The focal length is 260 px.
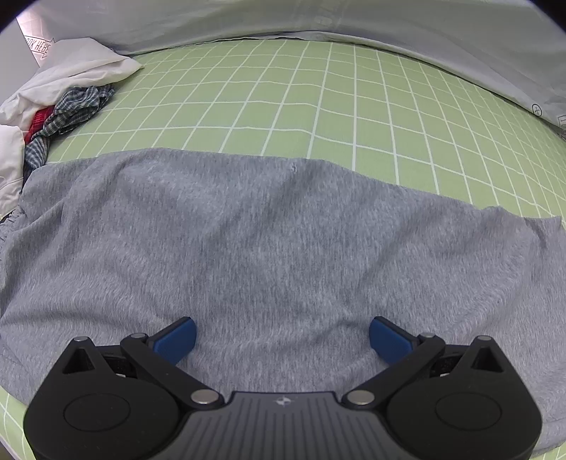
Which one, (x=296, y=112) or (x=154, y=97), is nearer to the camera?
(x=296, y=112)

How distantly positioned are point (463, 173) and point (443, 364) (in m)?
0.216

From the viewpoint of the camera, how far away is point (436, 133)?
0.231 metres

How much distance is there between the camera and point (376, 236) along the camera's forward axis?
16.1 cm

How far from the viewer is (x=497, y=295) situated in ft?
0.466

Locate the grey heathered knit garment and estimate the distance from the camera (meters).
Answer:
(265,248), 0.153 meters

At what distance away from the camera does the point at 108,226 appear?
173mm

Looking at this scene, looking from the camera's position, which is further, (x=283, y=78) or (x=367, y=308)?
(x=283, y=78)

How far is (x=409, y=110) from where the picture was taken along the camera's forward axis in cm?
24.7

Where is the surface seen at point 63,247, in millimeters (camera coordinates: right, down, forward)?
(-178, -9, 161)

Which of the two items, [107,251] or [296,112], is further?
[296,112]

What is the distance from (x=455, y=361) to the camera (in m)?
0.079

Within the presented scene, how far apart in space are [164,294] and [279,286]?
6.8 cm

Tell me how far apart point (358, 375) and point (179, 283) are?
0.113m

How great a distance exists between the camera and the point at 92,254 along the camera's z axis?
16.2 cm

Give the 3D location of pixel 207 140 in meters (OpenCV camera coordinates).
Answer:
(-0.070, -0.110, 0.222)

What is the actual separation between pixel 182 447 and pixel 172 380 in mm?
25

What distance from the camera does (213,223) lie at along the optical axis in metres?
0.156
